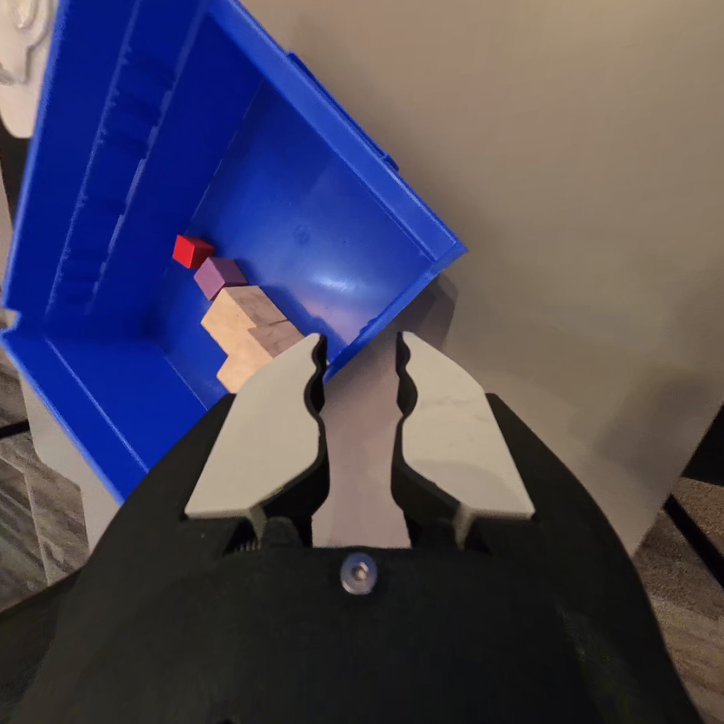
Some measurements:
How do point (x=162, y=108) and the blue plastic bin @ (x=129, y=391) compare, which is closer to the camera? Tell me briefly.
Point (x=162, y=108) is nearer.
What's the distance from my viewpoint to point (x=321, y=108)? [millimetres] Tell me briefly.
154 mm from the camera.
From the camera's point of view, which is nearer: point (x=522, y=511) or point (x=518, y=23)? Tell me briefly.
Point (x=522, y=511) is closer.
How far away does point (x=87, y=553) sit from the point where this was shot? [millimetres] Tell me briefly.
Maybe 2256 mm.
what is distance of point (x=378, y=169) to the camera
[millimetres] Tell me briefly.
Looks like 150 mm.
